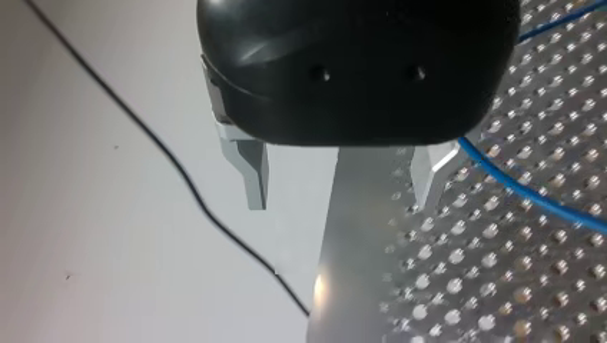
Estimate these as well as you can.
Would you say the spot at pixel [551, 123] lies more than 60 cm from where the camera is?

No

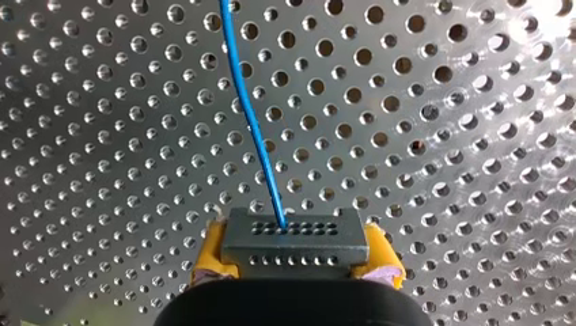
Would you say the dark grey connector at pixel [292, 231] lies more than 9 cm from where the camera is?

Yes

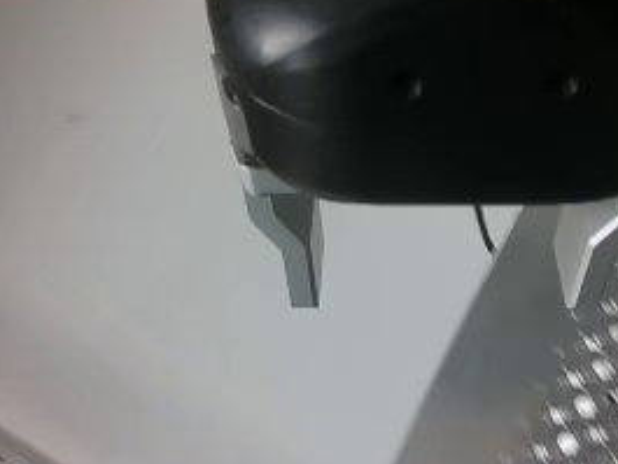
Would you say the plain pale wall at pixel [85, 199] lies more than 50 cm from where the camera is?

Yes

